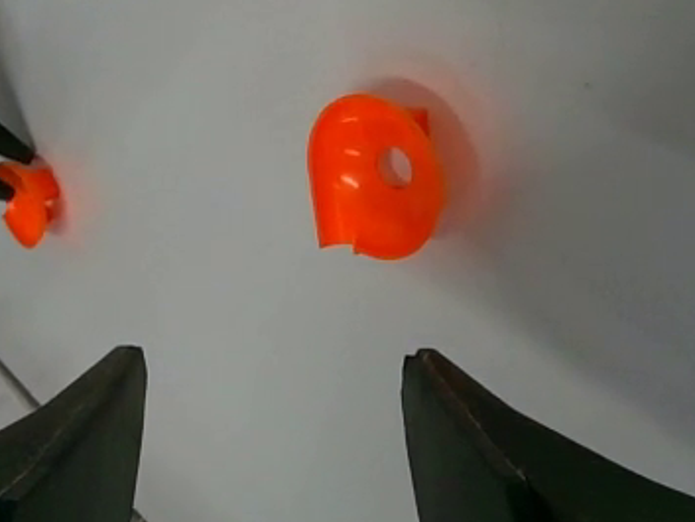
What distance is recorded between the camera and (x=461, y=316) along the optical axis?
23.5 centimetres

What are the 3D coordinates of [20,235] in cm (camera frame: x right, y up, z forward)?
(-17.3, 1.3, 39.7)

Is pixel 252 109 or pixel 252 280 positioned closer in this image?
pixel 252 109

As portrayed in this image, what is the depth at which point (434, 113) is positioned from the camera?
0.216 m

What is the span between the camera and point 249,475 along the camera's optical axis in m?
0.356

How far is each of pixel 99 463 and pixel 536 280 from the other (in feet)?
0.453

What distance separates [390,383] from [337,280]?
0.039 meters

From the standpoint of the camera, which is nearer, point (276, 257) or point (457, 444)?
point (457, 444)

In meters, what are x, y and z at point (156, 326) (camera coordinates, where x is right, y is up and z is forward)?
(-0.092, -0.031, 0.368)

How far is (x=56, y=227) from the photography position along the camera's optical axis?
16.04 inches

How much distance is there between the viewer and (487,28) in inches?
7.72

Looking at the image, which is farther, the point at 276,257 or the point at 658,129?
the point at 276,257

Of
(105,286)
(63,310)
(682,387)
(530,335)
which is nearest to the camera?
(682,387)

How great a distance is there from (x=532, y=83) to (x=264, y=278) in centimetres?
13.7

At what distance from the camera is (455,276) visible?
231 millimetres

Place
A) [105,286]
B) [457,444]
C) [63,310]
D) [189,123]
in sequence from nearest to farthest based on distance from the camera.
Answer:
[457,444] → [189,123] → [105,286] → [63,310]

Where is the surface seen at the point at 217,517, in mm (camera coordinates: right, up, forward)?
(-67, -131, 394)

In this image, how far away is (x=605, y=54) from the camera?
0.586 ft

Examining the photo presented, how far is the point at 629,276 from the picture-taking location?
194 mm

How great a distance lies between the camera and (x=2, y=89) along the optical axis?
397 mm

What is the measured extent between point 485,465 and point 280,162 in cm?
18.7

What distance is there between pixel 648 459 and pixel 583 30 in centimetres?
11.1

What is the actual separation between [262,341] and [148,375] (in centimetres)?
10.8
